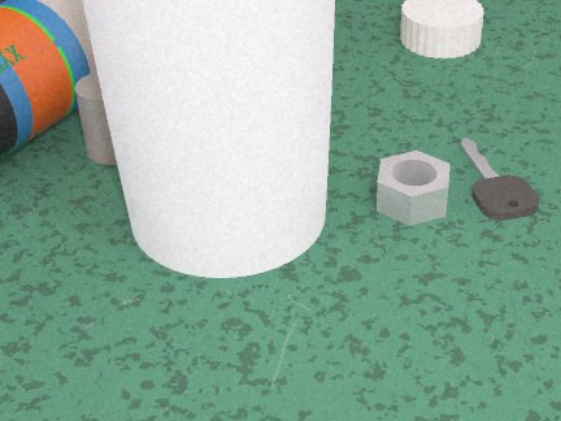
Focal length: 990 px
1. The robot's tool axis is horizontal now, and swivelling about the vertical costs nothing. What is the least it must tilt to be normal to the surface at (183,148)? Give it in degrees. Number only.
2
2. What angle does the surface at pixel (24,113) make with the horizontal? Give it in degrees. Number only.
89
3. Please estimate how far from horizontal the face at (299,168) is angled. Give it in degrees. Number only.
88
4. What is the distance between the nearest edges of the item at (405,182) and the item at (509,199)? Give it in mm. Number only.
9
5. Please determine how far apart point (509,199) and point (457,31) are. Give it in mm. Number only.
115
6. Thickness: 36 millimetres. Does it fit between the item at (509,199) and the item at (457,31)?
Yes
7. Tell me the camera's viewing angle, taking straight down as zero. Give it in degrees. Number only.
53
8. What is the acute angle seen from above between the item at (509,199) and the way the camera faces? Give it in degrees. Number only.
13
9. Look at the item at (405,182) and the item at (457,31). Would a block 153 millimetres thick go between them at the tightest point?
No
